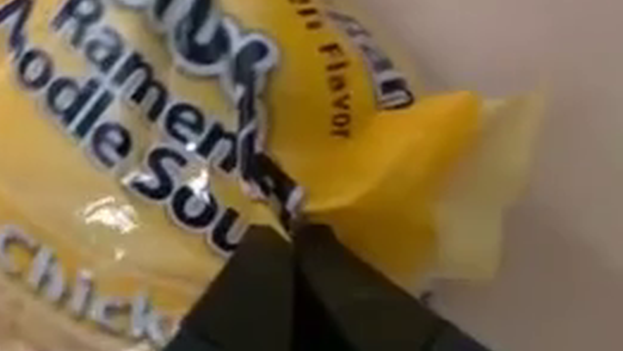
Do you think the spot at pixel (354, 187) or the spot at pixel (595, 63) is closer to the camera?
spot at pixel (354, 187)
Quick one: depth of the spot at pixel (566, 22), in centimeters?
13.3
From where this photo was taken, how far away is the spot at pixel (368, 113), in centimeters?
11.0
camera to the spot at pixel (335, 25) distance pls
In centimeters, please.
11.3
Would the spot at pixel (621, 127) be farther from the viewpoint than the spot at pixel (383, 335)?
yes
